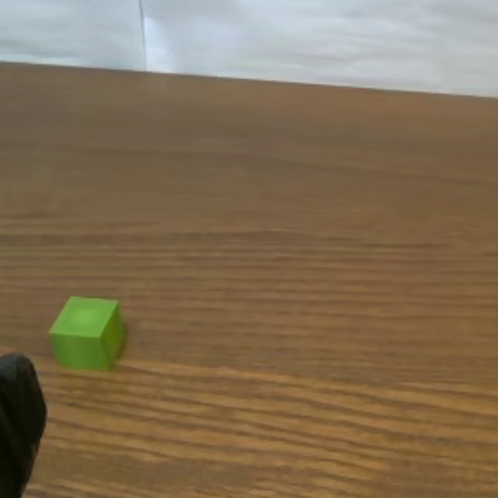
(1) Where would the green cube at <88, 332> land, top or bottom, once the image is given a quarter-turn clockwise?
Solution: Top.
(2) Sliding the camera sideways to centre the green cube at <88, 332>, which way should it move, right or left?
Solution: Left.
